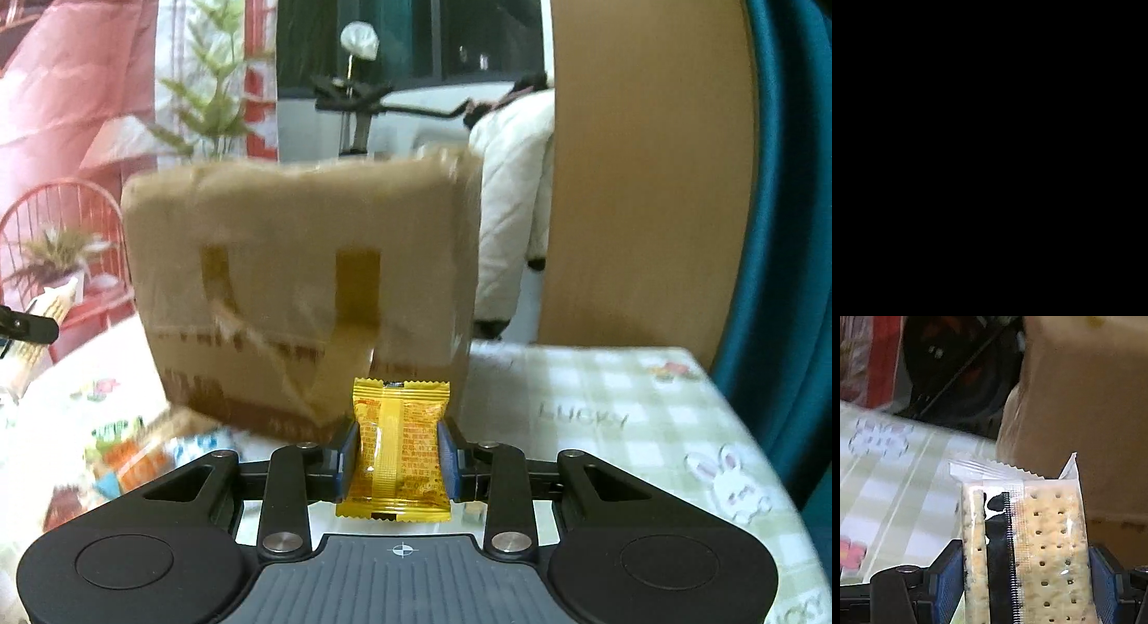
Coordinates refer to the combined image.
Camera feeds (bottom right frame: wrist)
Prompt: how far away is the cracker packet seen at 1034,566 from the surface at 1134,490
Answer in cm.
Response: 15.1cm

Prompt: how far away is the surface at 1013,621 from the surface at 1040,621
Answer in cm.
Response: 0.9cm

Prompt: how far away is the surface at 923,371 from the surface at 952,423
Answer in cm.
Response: 21.5cm

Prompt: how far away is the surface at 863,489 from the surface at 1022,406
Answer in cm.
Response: 23.1cm

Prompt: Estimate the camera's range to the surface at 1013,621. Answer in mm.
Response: 132mm

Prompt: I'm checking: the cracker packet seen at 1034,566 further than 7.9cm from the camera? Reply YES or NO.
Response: YES

